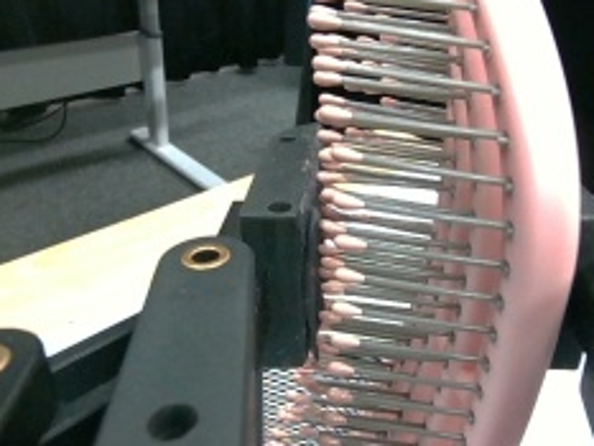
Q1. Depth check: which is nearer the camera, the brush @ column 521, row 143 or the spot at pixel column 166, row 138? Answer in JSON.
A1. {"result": "brush @ column 521, row 143"}

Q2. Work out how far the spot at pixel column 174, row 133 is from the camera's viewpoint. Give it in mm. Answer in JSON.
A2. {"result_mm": 2004}

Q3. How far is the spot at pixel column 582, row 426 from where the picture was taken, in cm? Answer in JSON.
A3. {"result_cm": 27.6}

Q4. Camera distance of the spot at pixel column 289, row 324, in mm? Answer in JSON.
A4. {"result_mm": 89}

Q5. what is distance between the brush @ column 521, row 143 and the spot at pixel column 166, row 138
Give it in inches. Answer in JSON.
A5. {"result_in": 73.1}

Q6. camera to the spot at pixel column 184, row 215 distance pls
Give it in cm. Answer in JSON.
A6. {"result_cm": 45.3}

